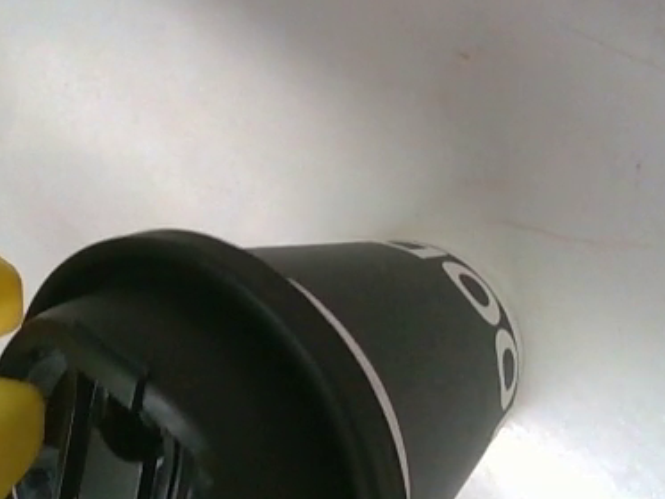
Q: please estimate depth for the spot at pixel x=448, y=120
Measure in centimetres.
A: The spot at pixel x=448, y=120 sits about 20.0 cm away.
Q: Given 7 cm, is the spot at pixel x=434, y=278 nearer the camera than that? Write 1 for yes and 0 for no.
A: 0
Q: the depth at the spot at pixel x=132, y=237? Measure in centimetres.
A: 11.8 cm, roughly.
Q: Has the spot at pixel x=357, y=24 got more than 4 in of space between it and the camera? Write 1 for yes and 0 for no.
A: 1
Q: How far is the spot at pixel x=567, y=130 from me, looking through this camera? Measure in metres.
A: 0.184 m from the camera.
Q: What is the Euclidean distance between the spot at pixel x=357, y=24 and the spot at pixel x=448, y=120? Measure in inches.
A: My estimate is 1.6 in.
